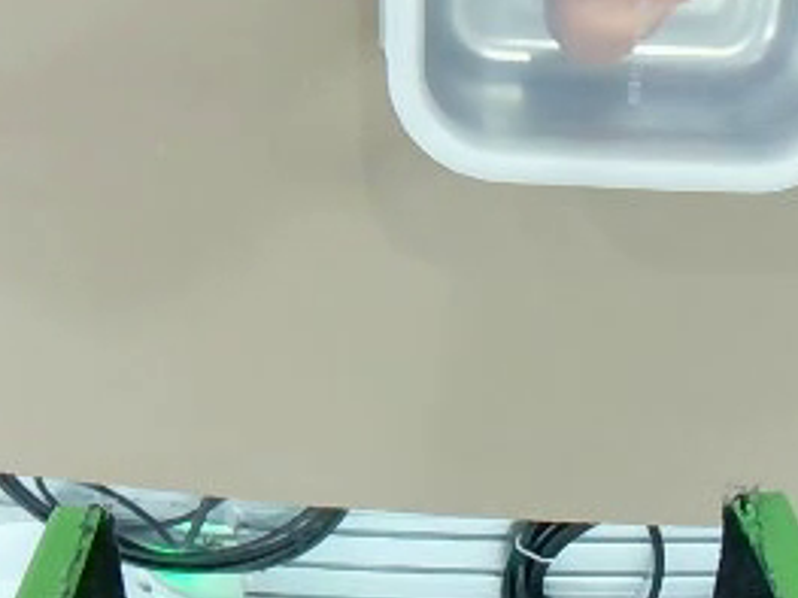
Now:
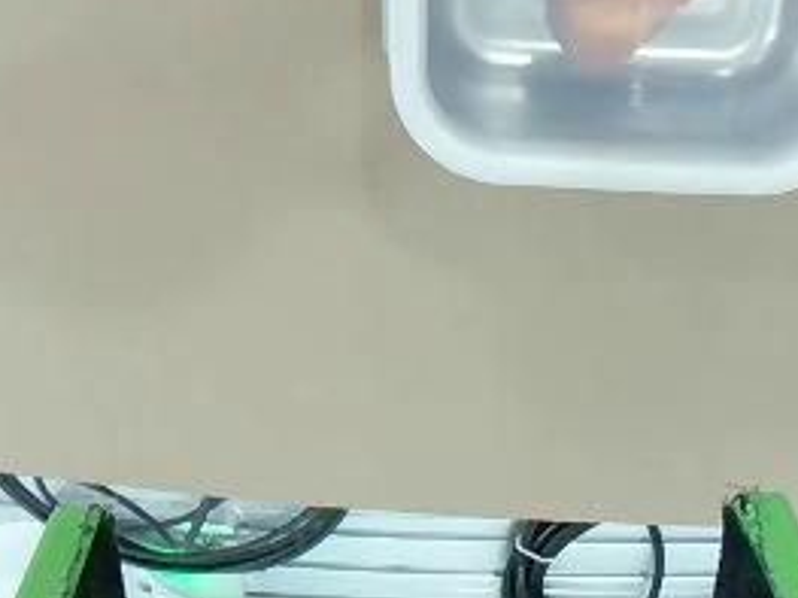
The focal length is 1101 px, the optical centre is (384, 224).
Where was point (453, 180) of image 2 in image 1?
[452, 179]
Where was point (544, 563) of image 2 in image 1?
[544, 563]
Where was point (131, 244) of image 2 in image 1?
[130, 243]
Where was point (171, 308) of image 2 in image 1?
[169, 307]
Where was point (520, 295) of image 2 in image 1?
[519, 295]
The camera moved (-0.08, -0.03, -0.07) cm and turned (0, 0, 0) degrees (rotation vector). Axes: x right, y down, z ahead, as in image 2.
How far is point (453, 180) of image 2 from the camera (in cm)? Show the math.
Match in image 1: (452, 179)
Lens distortion: small
Corrected for the turn = (452, 179) rotated by (0, 0, 0) degrees = (452, 179)
Shift in x = 452 - 453 = -1 px, too small to triangulate
Depth by eye ≈ 36.7 cm
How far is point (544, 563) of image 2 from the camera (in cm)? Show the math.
Match in image 1: (544, 563)
Lens distortion: too large to triangulate
Depth by eye ≈ 61.4 cm
